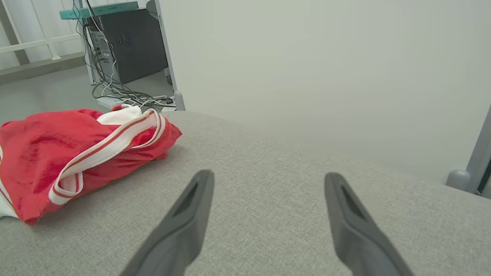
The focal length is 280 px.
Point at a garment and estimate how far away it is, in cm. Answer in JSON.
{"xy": [61, 159], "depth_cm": 29.4}
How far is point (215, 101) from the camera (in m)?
1.002
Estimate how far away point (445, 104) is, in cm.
55.2
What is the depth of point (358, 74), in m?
0.635
